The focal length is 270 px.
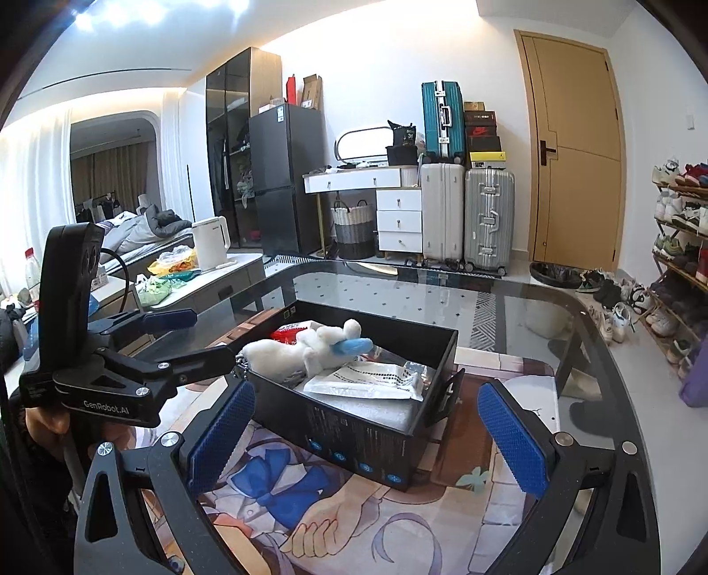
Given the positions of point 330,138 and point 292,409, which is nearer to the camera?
point 292,409

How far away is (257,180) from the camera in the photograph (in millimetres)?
2251

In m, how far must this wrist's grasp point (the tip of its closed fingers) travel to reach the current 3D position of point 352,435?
0.05

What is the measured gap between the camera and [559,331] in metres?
0.34

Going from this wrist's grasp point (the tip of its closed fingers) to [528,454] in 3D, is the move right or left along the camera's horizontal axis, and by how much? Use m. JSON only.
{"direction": "right", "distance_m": 0.047}

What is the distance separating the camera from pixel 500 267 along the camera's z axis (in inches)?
68.34

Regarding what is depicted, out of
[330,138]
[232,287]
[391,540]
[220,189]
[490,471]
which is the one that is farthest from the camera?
[220,189]

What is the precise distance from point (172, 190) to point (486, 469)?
3.99m

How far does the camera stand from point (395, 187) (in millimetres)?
1829

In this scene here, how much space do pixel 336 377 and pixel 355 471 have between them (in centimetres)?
7.5

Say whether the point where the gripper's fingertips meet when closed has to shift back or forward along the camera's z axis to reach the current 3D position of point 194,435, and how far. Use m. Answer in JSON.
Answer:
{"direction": "back", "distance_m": 0.066}

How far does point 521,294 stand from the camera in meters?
0.47

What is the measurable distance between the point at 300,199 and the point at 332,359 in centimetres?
229.6

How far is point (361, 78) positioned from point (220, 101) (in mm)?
1568

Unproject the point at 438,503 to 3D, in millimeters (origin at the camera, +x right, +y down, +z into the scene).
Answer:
(51, 139, 151)

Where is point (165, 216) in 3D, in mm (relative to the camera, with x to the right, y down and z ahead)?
(-1536, -691, 1561)

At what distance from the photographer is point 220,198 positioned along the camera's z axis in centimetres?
263.6

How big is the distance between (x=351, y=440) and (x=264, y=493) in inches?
3.44

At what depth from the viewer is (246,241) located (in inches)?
109.34

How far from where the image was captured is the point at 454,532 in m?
0.13

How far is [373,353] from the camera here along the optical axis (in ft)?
0.81

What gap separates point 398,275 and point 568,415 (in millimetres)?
457

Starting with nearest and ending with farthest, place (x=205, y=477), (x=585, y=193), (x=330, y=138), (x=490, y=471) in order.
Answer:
(x=205, y=477)
(x=490, y=471)
(x=585, y=193)
(x=330, y=138)

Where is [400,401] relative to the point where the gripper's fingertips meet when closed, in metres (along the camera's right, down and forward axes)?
(0.020, 0.025, 0.041)

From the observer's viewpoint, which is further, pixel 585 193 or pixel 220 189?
pixel 220 189

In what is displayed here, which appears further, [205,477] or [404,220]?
[404,220]

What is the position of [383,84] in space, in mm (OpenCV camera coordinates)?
(144, -1964, 1801)
